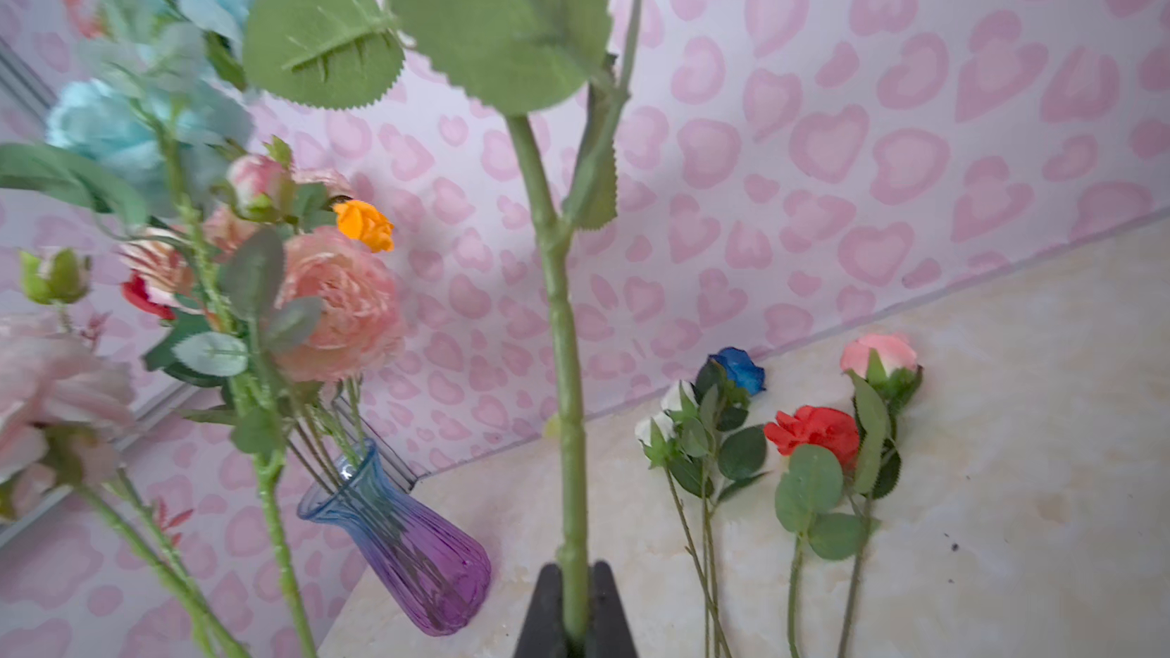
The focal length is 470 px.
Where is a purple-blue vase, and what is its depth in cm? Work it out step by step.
Pixel: (411, 549)
Edges: (341, 483), (476, 614)
Size in the image = sqrt((476 - 341)^2 + (614 - 483)^2) = 188 px
True size: about 21.5 cm
Distance = focal length * true size / size in the image = 470 * 21.5 / 188 = 53.8 cm
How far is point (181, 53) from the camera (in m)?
0.181
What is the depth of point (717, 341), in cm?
63.8
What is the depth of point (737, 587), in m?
0.396
